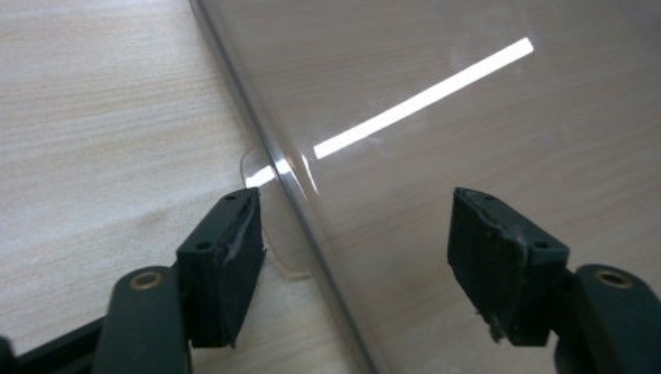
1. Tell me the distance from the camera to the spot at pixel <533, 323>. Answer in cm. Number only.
7.0
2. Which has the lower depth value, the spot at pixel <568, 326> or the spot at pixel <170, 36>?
spot at pixel <568, 326>
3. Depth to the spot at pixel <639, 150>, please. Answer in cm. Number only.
19.5
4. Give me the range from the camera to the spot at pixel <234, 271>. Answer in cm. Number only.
7.3
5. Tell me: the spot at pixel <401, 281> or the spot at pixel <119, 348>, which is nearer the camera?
spot at pixel <119, 348>
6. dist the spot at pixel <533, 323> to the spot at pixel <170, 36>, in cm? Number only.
16.7
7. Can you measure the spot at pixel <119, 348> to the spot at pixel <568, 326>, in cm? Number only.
7.8
